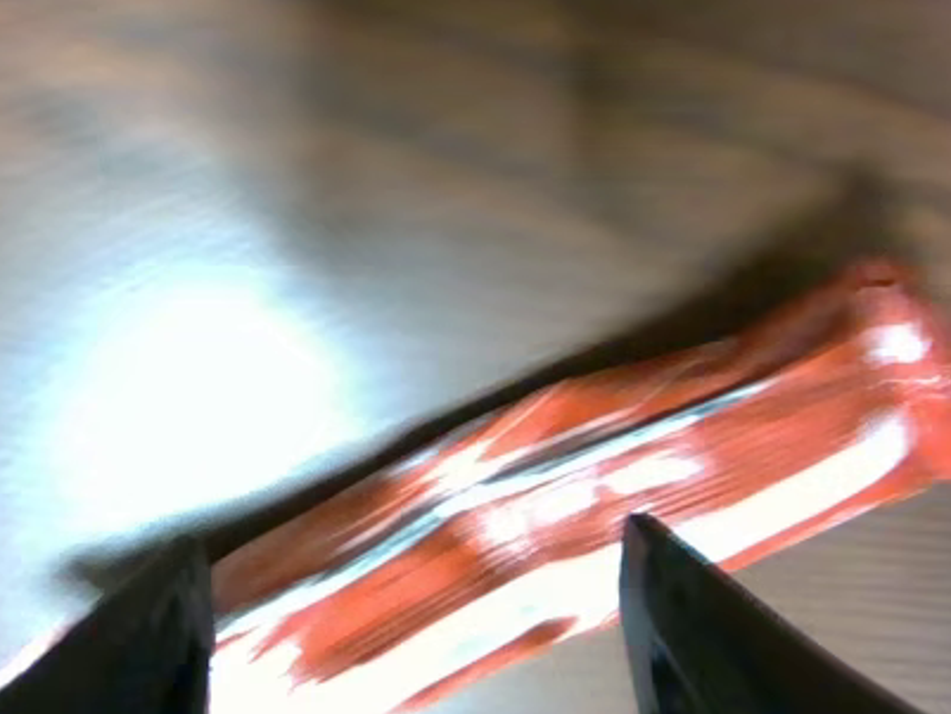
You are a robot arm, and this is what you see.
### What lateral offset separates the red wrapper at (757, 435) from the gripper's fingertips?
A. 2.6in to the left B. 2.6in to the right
B.

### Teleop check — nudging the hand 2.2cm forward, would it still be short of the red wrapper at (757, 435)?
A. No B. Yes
B.

